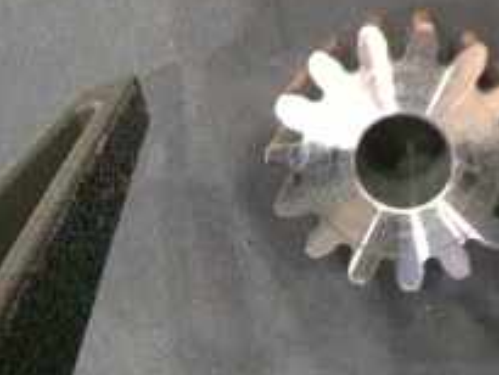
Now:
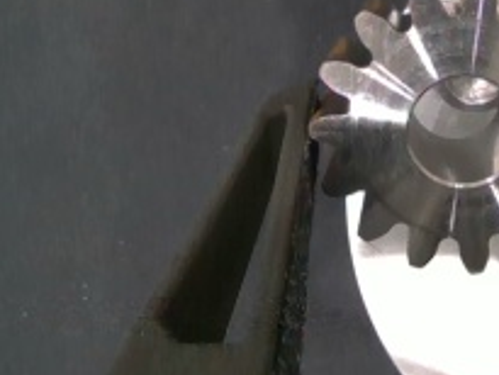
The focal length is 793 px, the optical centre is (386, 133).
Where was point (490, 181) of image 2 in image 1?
moved
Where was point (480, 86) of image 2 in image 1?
moved
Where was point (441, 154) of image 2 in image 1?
moved
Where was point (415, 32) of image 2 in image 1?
moved
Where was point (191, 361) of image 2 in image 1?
on the gripper
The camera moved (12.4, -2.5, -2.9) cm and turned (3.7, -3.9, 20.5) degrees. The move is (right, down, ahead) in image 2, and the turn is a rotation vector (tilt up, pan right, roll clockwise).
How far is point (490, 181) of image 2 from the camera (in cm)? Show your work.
Match in image 1: it moved, so can't triangulate
Estimated depth ~ 11.0 cm
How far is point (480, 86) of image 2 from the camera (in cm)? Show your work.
Match in image 1: it moved, so can't triangulate
Estimated depth ~ 11.0 cm
